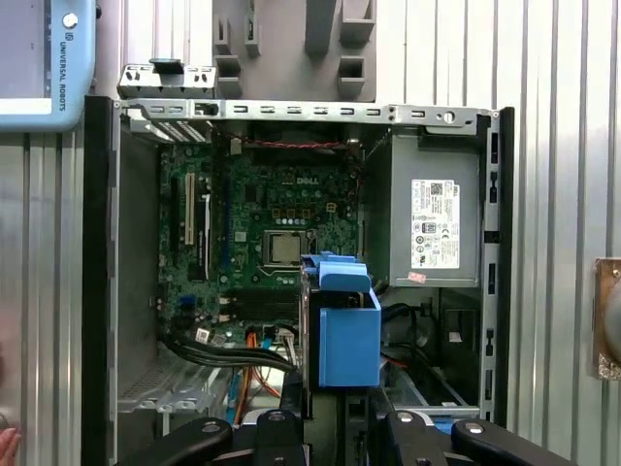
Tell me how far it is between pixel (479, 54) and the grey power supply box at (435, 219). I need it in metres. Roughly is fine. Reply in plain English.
Looks like 0.30 m.
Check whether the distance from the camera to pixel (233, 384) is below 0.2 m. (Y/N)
N
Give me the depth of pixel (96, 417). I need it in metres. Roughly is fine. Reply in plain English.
It's about 0.31 m away.
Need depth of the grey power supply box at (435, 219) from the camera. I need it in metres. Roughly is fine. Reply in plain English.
That's 0.34 m.
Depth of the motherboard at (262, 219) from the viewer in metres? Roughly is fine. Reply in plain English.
It's roughly 0.47 m from the lens.
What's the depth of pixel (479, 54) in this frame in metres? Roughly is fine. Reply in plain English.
Its depth is about 0.50 m.
